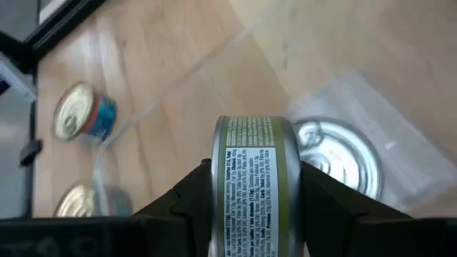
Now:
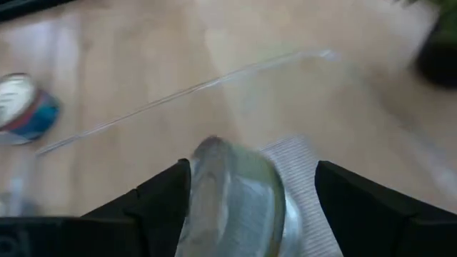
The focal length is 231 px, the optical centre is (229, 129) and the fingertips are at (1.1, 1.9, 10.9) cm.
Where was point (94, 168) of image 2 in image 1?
[156, 148]
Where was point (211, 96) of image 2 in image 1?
[245, 49]
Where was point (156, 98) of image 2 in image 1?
[188, 68]
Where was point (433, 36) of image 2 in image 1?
out of view
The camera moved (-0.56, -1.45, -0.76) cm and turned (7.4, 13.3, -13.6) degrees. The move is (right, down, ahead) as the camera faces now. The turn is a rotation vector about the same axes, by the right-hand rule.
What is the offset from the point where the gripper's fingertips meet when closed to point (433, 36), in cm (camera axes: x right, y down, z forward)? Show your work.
Match in image 1: out of view, so can't triangulate
Estimated depth ~ 23.3 cm
Right of the camera ~ 20.7 cm
Down from the camera ~ -9.5 cm
From the fingertips = (right, down, depth) - fingertips = (20.7, -9.5, 23.3) - (1.1, 1.9, 10.9) = (19.6, -11.4, 12.4) cm
Would the fingertips close on that exact spot? no
